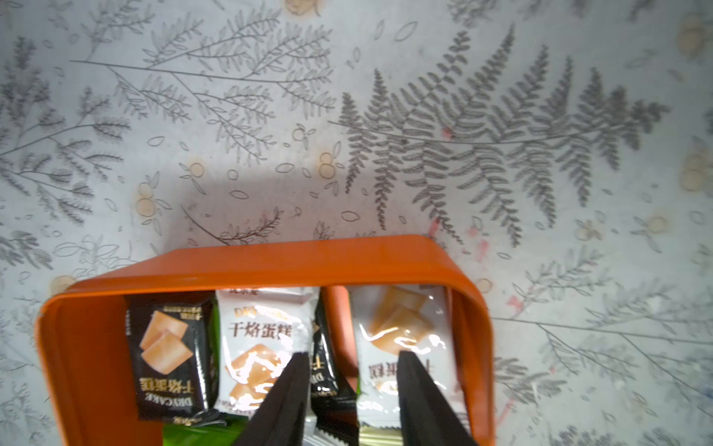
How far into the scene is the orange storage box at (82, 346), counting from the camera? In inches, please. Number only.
4.5
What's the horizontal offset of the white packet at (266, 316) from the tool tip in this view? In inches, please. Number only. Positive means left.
1.7
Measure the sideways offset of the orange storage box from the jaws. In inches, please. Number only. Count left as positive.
4.9
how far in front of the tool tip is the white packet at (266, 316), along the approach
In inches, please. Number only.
1.0
